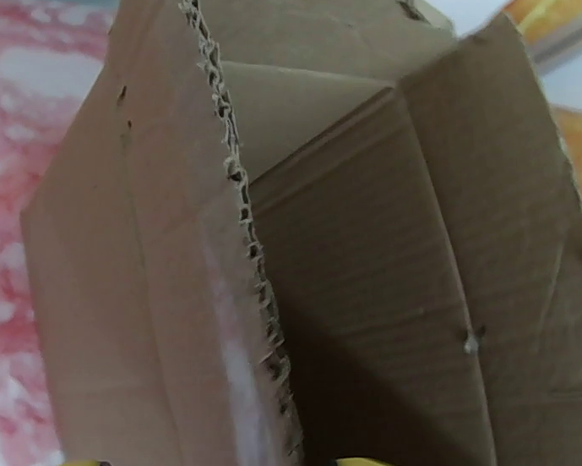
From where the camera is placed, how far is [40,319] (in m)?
0.264

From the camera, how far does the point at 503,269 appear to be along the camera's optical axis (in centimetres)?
18.9

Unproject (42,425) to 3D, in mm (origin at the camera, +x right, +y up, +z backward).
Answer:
(-125, -102, -263)

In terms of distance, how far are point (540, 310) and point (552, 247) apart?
2.1 centimetres

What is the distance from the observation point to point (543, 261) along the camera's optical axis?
18.0cm

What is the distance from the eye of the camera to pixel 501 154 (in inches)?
7.54

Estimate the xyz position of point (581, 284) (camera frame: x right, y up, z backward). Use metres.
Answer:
(0.098, -0.018, -0.171)

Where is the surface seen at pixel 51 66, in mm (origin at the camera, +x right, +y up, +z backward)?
(-149, 105, -325)

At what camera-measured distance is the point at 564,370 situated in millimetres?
170

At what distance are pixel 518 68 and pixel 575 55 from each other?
53.4 centimetres

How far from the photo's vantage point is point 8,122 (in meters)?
0.297

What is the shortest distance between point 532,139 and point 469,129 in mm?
26

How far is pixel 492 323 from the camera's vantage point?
19.0 cm

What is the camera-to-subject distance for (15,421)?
0.835ft

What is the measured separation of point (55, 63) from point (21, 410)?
212mm

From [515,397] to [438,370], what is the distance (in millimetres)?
34

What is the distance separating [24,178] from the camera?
0.296 meters
